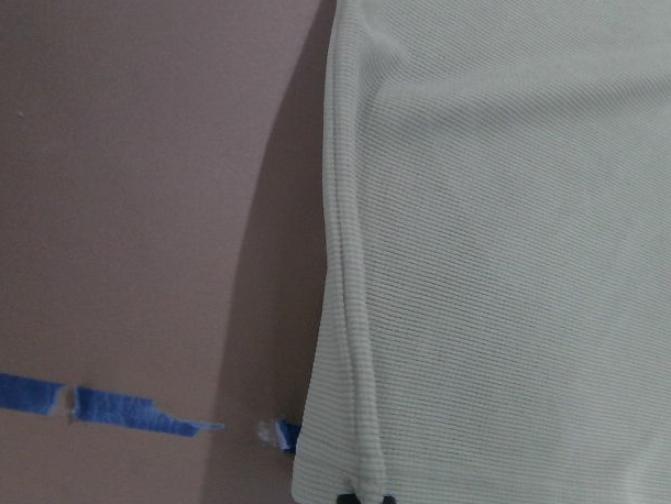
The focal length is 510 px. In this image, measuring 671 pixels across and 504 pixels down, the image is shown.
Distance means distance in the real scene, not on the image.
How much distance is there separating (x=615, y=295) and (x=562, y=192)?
63 mm

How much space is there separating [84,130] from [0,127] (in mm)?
24

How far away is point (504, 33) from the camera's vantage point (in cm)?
25.0

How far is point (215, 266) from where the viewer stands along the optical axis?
0.185 meters

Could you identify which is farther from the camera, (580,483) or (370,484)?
(580,483)

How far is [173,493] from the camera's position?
0.173 m

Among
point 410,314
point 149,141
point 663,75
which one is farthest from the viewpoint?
point 663,75

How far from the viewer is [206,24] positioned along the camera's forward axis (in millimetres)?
191

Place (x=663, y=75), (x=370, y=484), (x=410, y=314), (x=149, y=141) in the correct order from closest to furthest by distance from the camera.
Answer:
1. (x=370, y=484)
2. (x=149, y=141)
3. (x=410, y=314)
4. (x=663, y=75)

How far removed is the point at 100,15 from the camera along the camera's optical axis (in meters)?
0.176

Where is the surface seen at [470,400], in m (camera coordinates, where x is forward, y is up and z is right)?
(0.222, -0.064, 0.058)

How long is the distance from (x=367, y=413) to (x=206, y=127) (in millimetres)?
116

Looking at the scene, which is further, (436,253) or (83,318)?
(436,253)

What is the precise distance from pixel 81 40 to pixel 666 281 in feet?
1.005

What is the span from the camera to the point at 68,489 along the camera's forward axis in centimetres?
16.0

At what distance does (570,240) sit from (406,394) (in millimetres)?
119

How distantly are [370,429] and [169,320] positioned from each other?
7.7 centimetres

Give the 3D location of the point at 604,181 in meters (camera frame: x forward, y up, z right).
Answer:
(0.273, 0.038, 0.143)

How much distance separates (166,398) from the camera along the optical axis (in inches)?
6.86

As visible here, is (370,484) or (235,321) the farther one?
(235,321)

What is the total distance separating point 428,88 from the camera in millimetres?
225

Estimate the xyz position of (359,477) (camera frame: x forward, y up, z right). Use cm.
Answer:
(15.8, -6.9, 0.7)

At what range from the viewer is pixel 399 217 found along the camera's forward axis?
0.215 m
